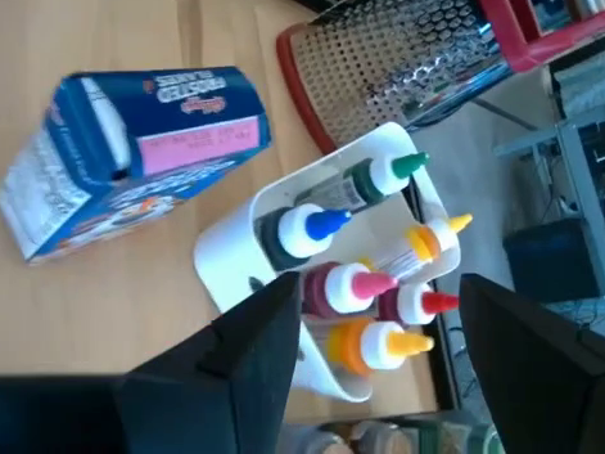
Q: Hey, quick question: would the blue-capped bottle at (298,229) be too wide for the gripper if the fingers open to 1 centimetre?
(A) Yes (B) No
A: A
Q: Hey, the place where the small bottle at (357,189) is: how would the blue-capped bottle at (298,229) have to move to get there, in the camera's left/right, up/down and forward/back?
(A) 3.3 centimetres left, 2.7 centimetres down, 8.4 centimetres forward (B) 3.3 centimetres left, 2.7 centimetres up, 8.4 centimetres forward (C) 3.3 centimetres right, 2.7 centimetres up, 8.4 centimetres forward (D) 3.3 centimetres right, 2.7 centimetres down, 8.4 centimetres forward
A: C
